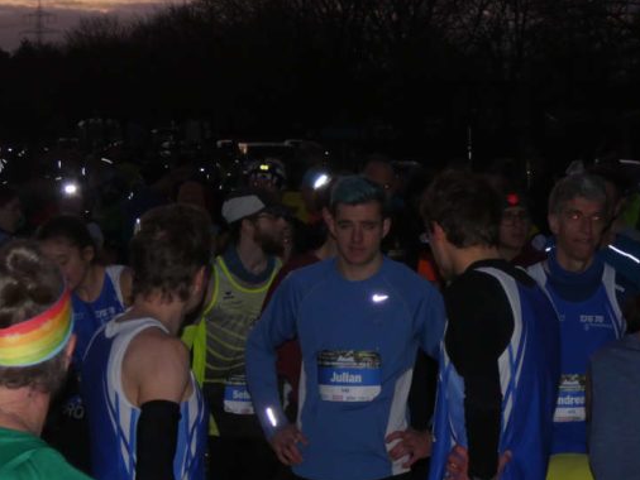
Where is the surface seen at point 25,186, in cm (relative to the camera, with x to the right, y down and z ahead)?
(-308, -57, 1381)

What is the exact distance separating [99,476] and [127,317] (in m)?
0.54

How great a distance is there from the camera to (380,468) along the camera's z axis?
560 centimetres

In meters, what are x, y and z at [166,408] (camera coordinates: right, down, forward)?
(-0.48, 0.52, 4.10)

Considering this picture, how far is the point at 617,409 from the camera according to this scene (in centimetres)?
436

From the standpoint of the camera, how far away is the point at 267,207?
733 centimetres

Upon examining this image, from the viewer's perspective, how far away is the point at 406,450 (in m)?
5.58

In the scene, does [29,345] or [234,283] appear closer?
[29,345]

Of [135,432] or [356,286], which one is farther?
[356,286]

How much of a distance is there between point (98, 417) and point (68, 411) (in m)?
2.25

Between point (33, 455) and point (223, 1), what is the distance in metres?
47.2

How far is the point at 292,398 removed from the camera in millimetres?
6376

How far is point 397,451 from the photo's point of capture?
5.57 m

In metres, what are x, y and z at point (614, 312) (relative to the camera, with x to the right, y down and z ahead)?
(1.33, 0.33, 5.90)

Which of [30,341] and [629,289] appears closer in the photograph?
[30,341]

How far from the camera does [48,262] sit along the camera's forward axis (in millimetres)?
3138

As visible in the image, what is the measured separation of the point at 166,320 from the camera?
4.49m

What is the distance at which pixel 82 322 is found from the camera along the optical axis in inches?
262

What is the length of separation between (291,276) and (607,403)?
74.7 inches

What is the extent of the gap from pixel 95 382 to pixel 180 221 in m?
0.65

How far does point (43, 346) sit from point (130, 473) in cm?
142

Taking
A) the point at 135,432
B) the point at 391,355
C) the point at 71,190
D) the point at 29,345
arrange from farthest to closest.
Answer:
the point at 71,190 → the point at 391,355 → the point at 135,432 → the point at 29,345

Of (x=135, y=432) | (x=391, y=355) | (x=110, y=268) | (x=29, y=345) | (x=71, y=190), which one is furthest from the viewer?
(x=71, y=190)
